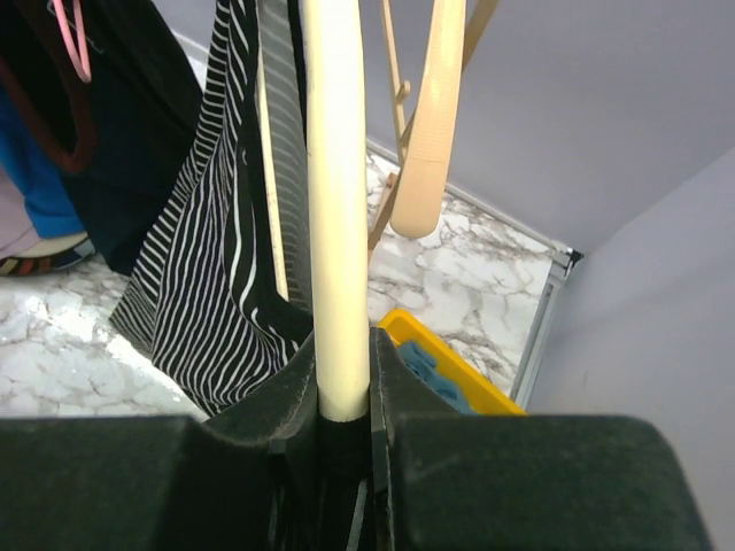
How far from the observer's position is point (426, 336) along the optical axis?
0.57 meters

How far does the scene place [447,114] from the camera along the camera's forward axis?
8.82 inches

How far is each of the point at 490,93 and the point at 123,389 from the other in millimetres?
600

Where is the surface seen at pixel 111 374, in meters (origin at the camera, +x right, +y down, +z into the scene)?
(-0.308, 0.115, 0.531)

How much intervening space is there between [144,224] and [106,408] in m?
0.22

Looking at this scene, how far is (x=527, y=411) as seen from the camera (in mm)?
642

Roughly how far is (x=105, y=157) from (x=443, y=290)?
460 millimetres

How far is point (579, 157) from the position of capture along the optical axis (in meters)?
0.63

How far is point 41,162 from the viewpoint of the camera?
21.10 inches

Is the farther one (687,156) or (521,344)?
(521,344)

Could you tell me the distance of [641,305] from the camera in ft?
1.77

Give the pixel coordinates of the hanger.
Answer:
(335,207)

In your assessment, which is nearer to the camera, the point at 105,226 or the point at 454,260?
the point at 105,226

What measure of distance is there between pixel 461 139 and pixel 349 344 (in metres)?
0.65

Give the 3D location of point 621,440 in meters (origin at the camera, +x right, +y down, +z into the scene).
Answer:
(0.018, 0.012, 0.032)

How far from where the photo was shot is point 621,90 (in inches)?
21.04

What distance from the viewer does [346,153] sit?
0.297 feet

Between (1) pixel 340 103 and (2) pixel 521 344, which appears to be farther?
(2) pixel 521 344
